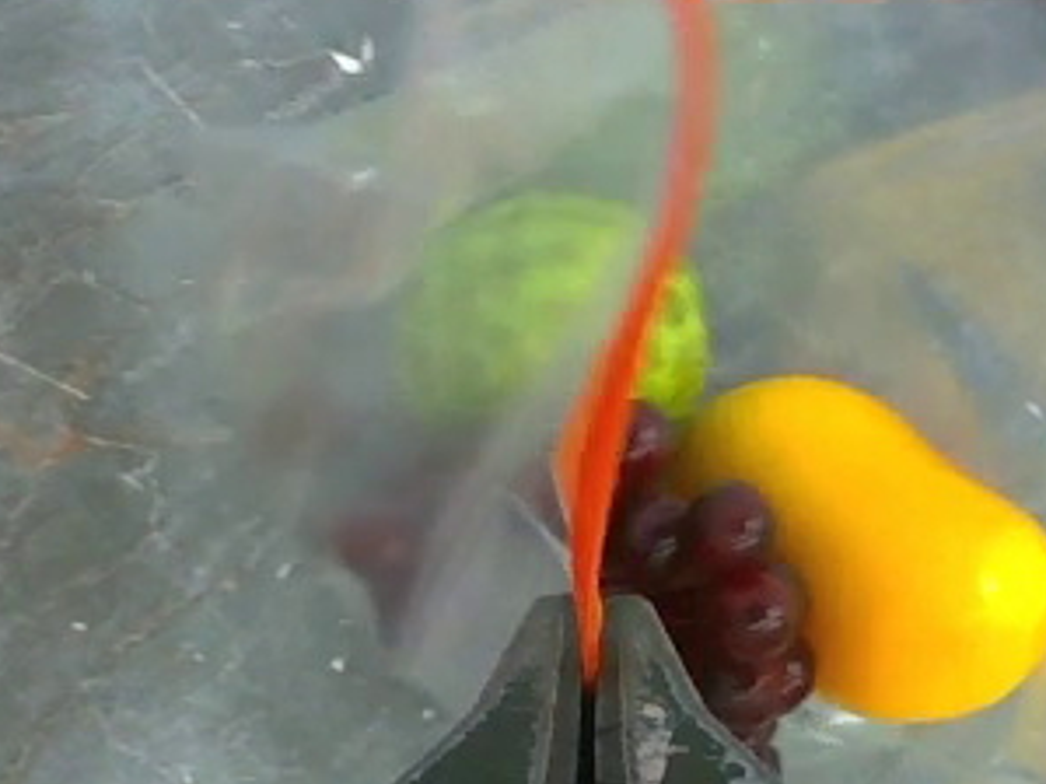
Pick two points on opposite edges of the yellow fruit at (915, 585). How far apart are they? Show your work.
Real size ~ 8.6 cm
Edges: (772, 378), (995, 700)
Apparent size = sqrt((995 - 772)**2 + (700 - 378)**2) = 392 px
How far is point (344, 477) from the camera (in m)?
0.353
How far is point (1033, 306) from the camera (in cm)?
41.5
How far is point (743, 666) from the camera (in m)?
0.266
